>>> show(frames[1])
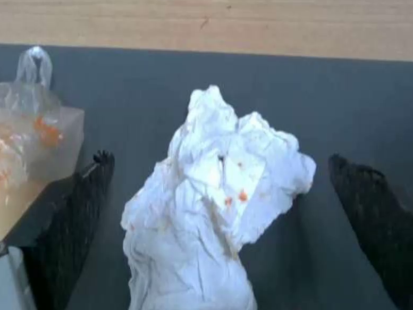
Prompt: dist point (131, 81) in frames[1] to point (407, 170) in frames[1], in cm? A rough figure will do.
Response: 18 centimeters

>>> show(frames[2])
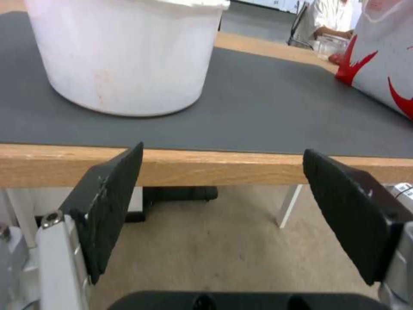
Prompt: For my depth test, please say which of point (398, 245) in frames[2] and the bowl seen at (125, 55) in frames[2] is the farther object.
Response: the bowl seen at (125, 55) in frames[2]

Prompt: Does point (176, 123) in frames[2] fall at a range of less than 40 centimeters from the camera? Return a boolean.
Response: true

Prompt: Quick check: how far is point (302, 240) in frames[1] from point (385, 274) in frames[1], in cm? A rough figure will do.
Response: 4 centimeters

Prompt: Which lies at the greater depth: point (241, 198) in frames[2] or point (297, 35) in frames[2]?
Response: point (297, 35) in frames[2]

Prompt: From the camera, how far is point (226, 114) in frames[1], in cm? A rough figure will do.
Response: 12 centimeters

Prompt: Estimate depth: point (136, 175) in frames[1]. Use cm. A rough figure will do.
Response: 15 centimeters

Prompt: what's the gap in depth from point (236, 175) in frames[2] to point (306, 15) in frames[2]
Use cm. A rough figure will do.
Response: 184 centimeters

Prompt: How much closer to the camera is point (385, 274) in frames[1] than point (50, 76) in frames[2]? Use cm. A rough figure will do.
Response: 14 centimeters

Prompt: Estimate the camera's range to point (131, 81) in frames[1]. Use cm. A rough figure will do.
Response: 18 centimeters

